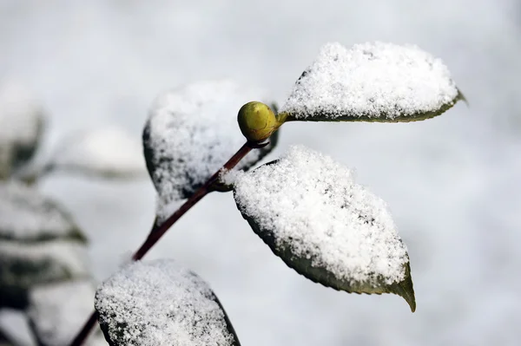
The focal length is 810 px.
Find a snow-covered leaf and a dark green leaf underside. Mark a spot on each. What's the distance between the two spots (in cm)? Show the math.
Snow-covered leaf: at (325, 225), depth ≈ 29.1 cm
Dark green leaf underside: at (367, 118), depth ≈ 29.5 cm
Difference across the image ≈ 4.2 cm
Depth difference = 29.5 - 29.1 = 0.4 cm
Straight-line distance = √(difference across the image² + depth difference²) = √(4.2² + 0.4²) = 4.2 cm
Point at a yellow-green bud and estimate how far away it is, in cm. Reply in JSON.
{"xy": [256, 121], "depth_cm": 29.9}
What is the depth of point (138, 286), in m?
0.341
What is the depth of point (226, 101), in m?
0.402
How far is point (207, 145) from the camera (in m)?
0.384
